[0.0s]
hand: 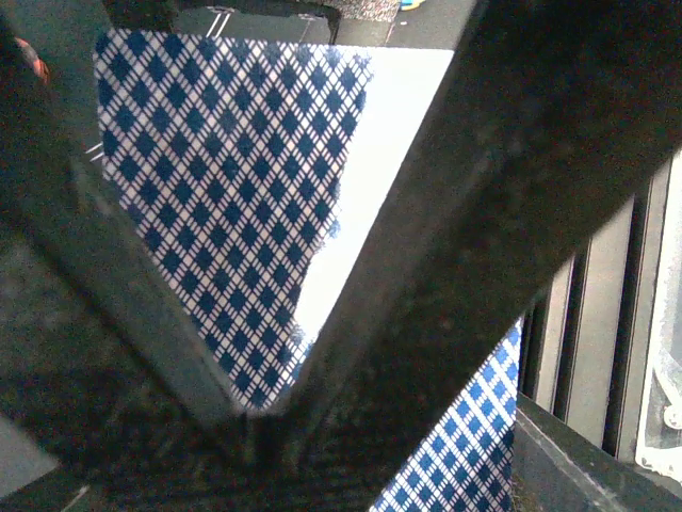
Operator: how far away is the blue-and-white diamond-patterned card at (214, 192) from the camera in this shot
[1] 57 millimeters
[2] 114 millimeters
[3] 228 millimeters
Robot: 1
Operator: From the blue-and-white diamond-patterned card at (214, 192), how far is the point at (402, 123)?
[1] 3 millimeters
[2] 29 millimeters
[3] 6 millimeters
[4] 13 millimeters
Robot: 2
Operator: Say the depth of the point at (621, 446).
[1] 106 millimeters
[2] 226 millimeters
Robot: 2
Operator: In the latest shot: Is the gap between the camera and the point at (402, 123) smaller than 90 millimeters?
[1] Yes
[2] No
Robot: 1
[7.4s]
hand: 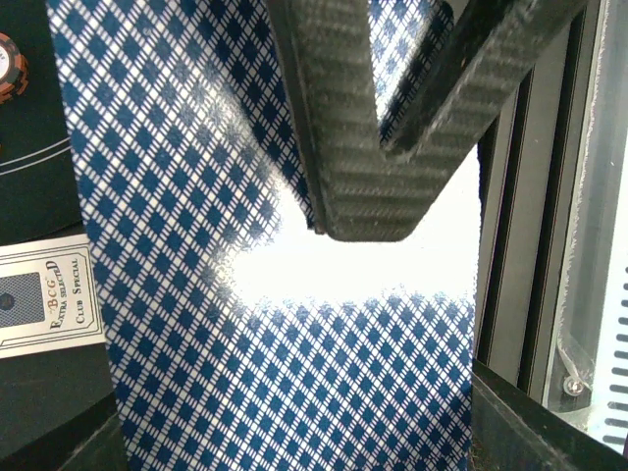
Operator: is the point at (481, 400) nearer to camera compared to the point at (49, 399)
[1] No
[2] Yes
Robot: 2
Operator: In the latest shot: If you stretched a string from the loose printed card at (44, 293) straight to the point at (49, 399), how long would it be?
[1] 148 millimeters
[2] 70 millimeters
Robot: 2
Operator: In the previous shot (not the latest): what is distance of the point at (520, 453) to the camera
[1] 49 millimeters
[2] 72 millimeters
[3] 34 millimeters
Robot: 2
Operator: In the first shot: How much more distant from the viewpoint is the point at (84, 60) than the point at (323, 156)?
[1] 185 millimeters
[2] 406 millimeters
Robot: 1
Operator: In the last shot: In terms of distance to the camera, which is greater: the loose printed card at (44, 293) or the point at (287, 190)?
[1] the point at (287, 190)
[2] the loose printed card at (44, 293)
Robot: 2
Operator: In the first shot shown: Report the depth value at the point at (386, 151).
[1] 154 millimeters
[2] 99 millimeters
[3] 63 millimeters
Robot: 3
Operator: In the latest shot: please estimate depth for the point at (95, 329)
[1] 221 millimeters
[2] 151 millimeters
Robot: 1
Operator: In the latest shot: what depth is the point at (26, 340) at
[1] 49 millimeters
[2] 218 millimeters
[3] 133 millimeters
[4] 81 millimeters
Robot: 2
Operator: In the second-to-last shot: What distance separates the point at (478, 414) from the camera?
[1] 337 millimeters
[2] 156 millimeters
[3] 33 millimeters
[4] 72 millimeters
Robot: 4
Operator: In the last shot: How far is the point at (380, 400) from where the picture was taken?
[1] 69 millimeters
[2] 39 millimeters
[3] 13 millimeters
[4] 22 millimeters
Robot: 1
